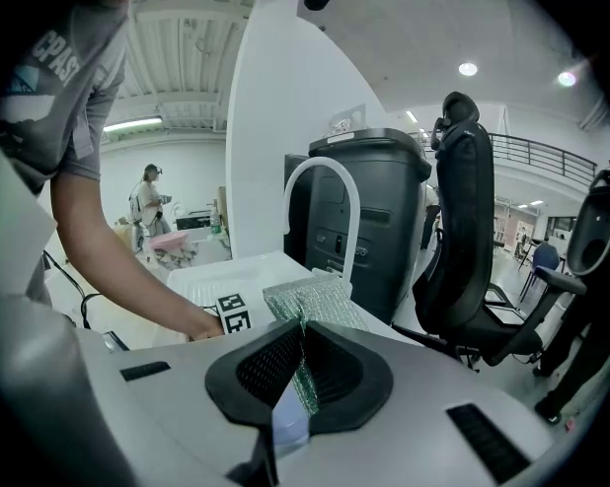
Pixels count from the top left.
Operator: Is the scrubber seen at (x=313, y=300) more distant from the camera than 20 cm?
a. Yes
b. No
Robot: b
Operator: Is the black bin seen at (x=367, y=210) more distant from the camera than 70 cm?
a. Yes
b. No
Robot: b
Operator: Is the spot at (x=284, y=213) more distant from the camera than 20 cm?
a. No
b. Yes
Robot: b
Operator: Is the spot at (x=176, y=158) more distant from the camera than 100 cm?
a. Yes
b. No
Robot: a
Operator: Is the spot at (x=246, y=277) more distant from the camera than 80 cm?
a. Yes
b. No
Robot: b
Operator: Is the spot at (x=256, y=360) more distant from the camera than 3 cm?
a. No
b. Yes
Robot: b
